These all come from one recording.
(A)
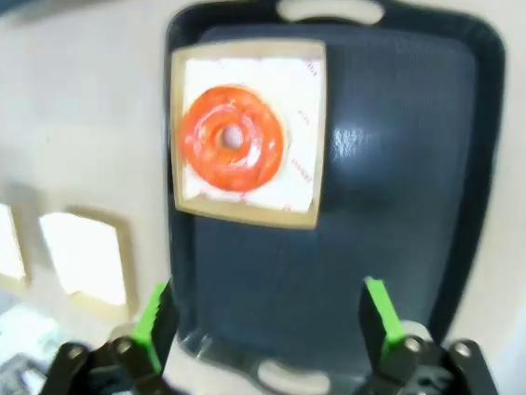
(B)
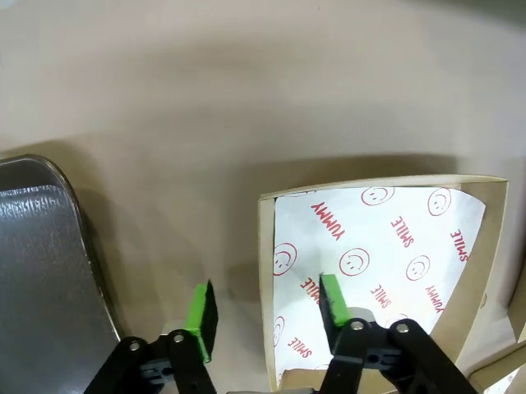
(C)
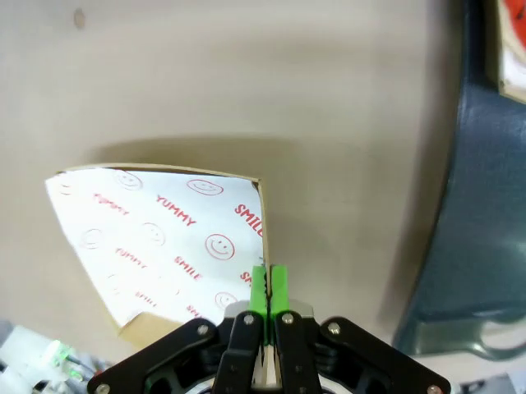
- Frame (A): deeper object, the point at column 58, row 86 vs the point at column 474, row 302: point at column 58, row 86
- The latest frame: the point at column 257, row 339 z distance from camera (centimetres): 9.1
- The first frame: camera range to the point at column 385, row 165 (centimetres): 27.2
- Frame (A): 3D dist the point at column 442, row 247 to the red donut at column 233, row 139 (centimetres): 20.8
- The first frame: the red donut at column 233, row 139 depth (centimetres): 27.5
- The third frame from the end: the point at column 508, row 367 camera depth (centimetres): 27.7
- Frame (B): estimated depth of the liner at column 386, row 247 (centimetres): 15.6
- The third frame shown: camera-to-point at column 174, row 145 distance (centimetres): 17.7
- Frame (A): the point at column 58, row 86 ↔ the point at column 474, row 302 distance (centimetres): 54.5
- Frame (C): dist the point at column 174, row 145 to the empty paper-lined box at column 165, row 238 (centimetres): 5.8
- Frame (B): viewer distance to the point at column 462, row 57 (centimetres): 12.6
